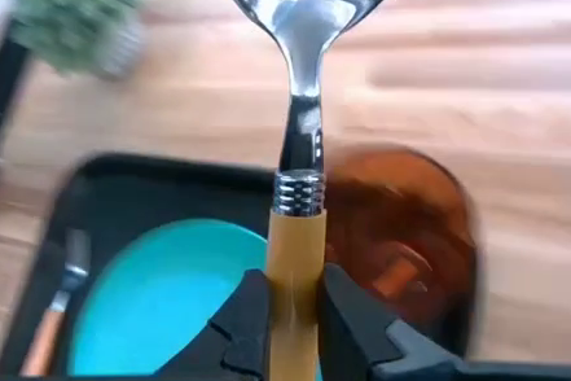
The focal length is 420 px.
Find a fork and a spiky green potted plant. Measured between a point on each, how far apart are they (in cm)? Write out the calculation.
Fork: at (38, 360), depth ≈ 45.1 cm
Spiky green potted plant: at (78, 30), depth ≈ 45.4 cm
Offset in the image plane ≈ 36.0 cm
Depth offset = 45.4 − 45.1 = 0.3 cm
Distance = √(offset in the image plane² + depth offset²) = √(36.0² + 0.3²) = 36.0 cm
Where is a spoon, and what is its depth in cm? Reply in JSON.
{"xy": [306, 11], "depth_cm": 9.8}
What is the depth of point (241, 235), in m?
0.377
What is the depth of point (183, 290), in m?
0.416
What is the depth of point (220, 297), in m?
0.398
